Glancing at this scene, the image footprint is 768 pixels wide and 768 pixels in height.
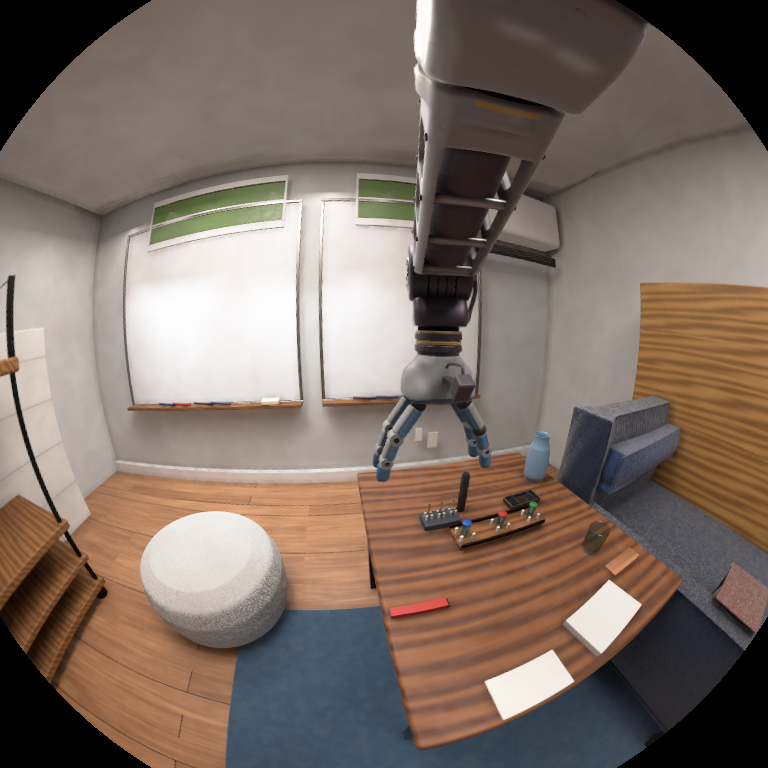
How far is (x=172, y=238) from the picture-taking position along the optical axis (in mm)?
1572

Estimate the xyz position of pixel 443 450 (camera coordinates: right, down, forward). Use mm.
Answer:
(565, 632, 2476)

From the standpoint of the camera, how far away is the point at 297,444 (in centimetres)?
222.3

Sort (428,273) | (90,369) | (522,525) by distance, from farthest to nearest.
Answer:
(90,369) → (522,525) → (428,273)

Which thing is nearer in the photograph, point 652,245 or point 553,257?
point 652,245

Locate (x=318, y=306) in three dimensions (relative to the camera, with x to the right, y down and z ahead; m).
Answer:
(-0.512, -0.606, 2.015)

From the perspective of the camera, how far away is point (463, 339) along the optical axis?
2.202m

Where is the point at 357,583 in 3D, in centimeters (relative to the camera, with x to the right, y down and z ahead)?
(-14.8, 111.4, 122.1)

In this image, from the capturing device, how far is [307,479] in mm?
2244

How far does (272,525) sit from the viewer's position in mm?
1653

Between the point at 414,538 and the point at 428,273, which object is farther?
the point at 414,538

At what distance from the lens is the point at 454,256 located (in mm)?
228

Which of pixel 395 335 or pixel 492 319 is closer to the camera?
pixel 395 335

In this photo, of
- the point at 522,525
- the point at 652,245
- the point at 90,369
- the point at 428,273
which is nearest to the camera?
the point at 428,273

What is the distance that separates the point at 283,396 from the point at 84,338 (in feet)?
7.686

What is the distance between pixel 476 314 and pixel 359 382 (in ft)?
3.762

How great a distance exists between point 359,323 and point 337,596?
1.843 metres

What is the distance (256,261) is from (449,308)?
2023mm

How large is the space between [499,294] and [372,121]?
1810 millimetres

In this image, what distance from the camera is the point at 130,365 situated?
1720 millimetres

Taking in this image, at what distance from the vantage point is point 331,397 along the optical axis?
2.118m

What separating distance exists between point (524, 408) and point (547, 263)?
1.471 metres

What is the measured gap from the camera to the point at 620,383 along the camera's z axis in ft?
5.136
